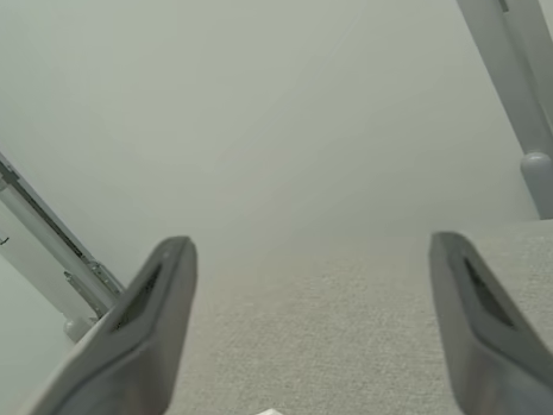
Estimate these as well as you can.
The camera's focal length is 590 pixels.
**The surface at <173, 294> — depth? Answer in a sentence.**
I'd estimate 94 mm.

**Depth to the surface at <43, 164>, please. Tell me briefly.**
Roughly 1209 mm.

**Find out if the surface at <479, 130> is farther than 1100 mm from the camera
(Y/N)**
N

